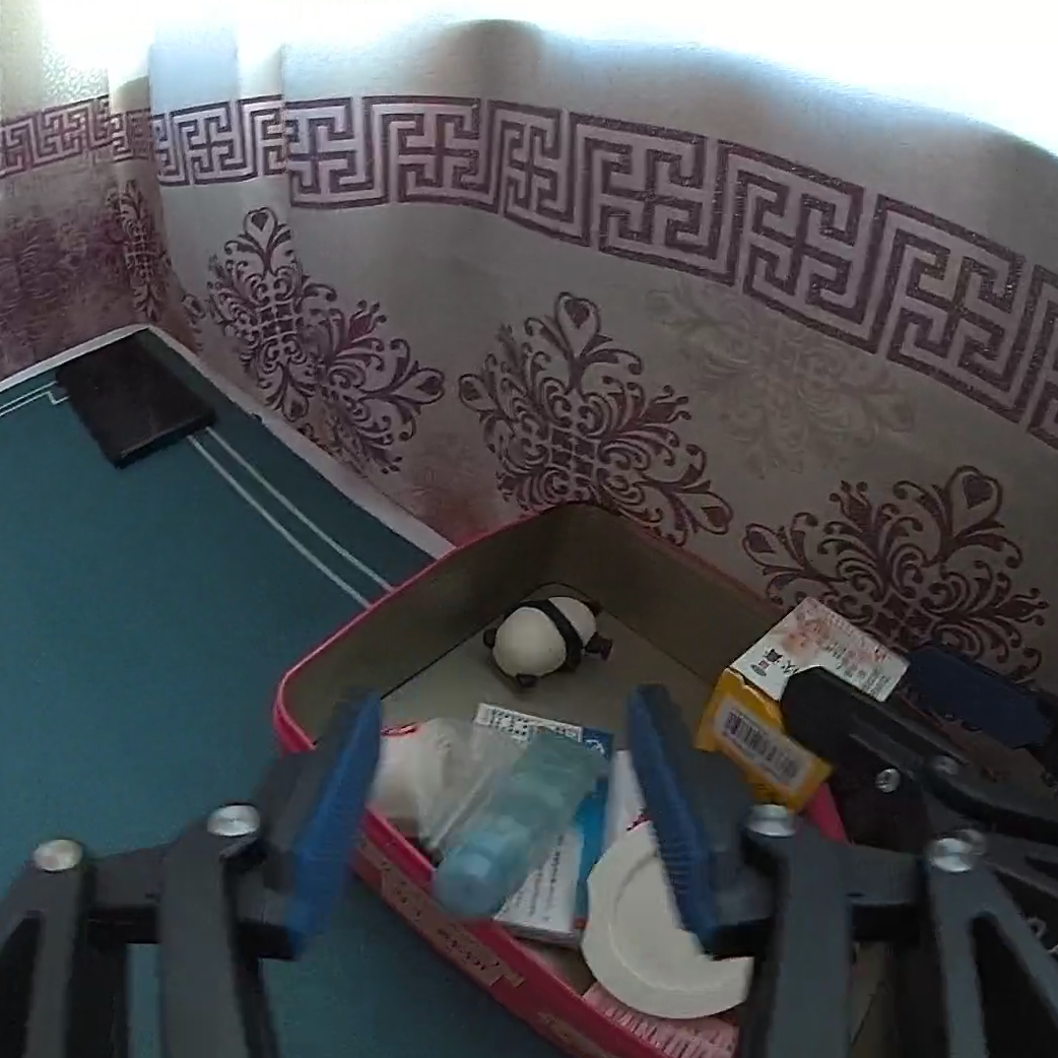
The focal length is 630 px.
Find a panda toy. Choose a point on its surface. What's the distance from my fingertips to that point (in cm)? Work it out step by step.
Where the fingertips would meet: at (502, 695), depth ≈ 13.1 cm
Panda toy: at (542, 638), depth ≈ 26.3 cm
Forward = object depth - fingertip depth = 26.3 - 13.1 = 13.2 cm
Right of the fingertips ≈ 1.7 cm
Down from the fingertips ≈ 1.0 cm
Total distance = sqrt(forward^2 + right^2 + down^2) = sqrt(13.2^2 + 1.7^2 + 1.0^2) = 13.3 cm
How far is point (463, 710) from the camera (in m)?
0.258
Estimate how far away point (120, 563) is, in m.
0.293
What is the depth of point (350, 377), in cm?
29.8
